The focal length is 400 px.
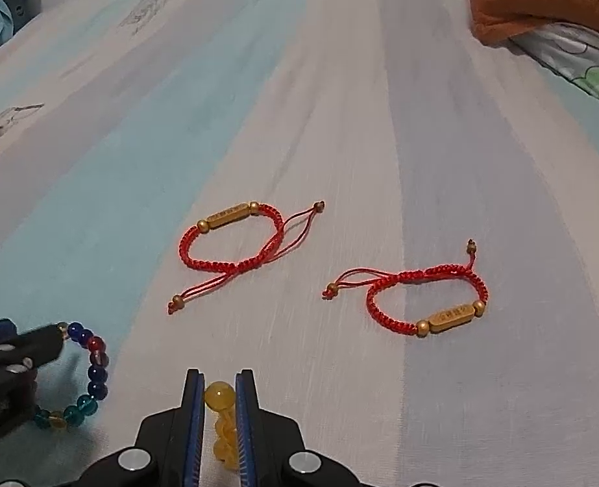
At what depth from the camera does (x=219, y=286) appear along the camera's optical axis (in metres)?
0.226

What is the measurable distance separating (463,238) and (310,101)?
234mm

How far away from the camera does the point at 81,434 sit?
0.161 meters

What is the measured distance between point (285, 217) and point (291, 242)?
25 mm

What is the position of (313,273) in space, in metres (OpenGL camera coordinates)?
(0.008, -0.017, -0.234)

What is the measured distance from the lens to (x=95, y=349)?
0.622 feet

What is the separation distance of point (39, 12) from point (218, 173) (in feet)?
4.238

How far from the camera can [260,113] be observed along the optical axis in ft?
1.283

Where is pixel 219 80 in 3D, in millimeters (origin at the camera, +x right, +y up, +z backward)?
(-93, 206, -465)

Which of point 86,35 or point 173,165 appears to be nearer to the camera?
point 173,165

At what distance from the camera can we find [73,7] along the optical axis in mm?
873

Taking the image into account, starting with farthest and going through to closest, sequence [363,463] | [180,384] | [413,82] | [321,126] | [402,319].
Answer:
[413,82] → [321,126] → [402,319] → [180,384] → [363,463]

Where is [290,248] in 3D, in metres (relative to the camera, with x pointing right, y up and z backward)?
(-0.006, -0.003, -0.248)

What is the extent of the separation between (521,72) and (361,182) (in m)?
0.472

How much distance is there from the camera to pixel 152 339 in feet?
0.657

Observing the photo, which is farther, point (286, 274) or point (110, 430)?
point (286, 274)

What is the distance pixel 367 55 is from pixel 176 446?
1.862 ft

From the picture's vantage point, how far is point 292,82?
454mm

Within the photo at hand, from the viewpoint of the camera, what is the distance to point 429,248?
0.251m

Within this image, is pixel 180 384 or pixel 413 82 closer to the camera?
pixel 180 384

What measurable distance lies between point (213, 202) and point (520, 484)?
0.860ft

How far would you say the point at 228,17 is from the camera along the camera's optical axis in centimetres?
69.0

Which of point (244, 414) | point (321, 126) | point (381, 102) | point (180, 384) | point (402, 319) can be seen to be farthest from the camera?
point (381, 102)
